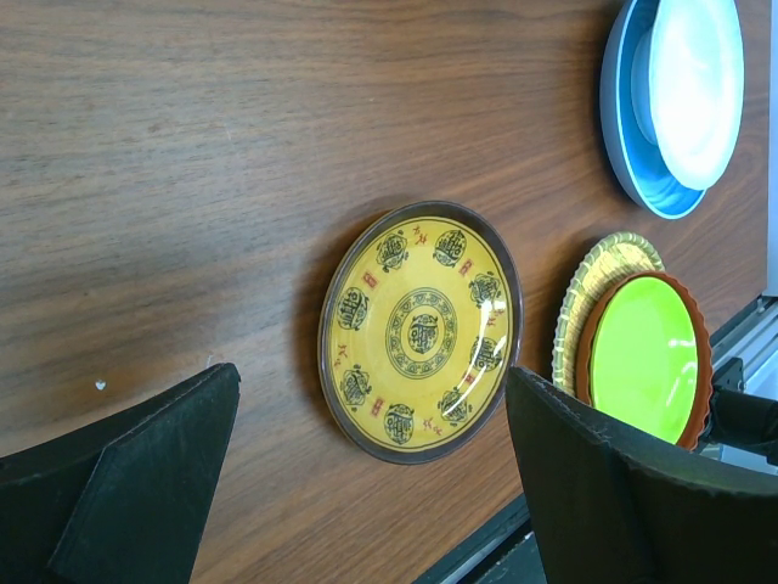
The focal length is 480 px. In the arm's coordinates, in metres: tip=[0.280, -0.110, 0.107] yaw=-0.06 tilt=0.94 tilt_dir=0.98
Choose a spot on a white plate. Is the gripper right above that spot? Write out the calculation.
White plate: pixel (687, 73)
Spot straight below the gripper: (261, 333)
Gap right in the image ≈ 0.385 m
Gap up in the image ≈ 0.205 m
Image right, in the arm's axes = (cos(yaw), sin(yaw)) = (cos(-0.06), sin(-0.06)) = (0.998, -0.060)
Image up, in the arm's axes = (-sin(yaw), cos(yaw)) = (0.060, 0.998)
Move = gap right × image right + gap up × image up = 0.385 × (0.998, -0.060) + 0.205 × (0.060, 0.998) = (0.397, 0.181) m
Target = tip + move = (0.280, -0.110) + (0.397, 0.181) = (0.677, 0.071) m
Distance to move = √(0.397² + 0.181²) = 0.436 m
Lined up (within 0.02 m)? 0.436 ≥ 0.02, so no
